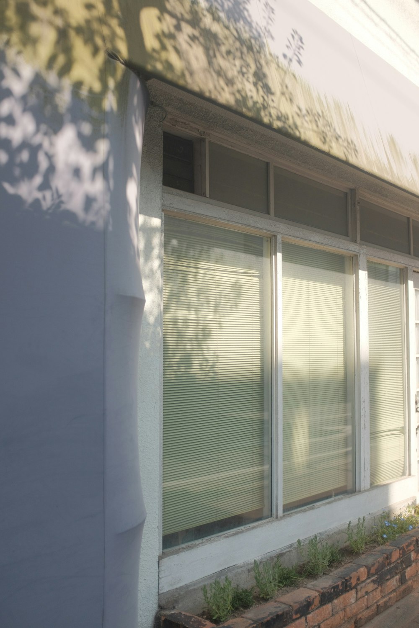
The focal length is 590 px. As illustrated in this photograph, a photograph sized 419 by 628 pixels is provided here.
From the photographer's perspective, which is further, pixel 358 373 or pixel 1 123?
pixel 358 373

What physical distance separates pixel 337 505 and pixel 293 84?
339cm

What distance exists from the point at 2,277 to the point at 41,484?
2.74ft

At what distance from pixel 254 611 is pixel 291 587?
609 millimetres

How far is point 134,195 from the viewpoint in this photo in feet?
9.31

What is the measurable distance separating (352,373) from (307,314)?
2.87 feet

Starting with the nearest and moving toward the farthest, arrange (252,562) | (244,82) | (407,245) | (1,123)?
(1,123), (244,82), (252,562), (407,245)

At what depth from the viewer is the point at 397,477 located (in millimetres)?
6039

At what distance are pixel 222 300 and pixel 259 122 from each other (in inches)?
50.8

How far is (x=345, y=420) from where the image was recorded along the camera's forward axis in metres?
5.38

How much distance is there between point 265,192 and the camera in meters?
4.59

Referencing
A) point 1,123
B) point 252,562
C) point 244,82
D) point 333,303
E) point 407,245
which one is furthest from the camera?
point 407,245

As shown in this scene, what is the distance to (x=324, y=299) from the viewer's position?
17.0ft

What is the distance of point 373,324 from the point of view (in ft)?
18.9

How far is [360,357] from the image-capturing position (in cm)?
543

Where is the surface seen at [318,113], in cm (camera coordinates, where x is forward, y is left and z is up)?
(405, -75, 139)

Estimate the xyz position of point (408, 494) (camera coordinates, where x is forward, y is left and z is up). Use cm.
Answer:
(602, -205, -186)

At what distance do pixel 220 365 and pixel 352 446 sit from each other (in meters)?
1.99

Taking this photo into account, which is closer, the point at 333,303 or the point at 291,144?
the point at 291,144

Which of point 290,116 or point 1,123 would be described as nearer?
point 1,123

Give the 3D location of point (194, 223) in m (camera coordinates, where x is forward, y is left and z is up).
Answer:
(4.04, 0.11, 0.63)

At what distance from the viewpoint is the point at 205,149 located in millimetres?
4086

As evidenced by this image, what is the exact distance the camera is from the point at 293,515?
4.54 m
